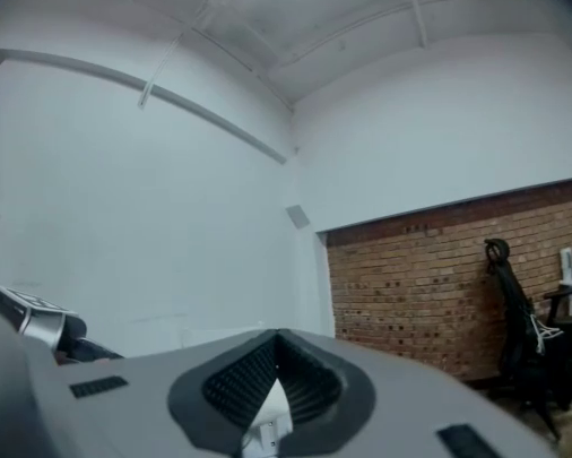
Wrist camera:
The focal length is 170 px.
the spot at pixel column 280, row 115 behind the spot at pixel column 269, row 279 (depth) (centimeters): 57.5
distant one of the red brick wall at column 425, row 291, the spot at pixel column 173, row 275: red brick wall at column 425, row 291
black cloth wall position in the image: can't see any black cloth wall
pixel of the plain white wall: column 141, row 201
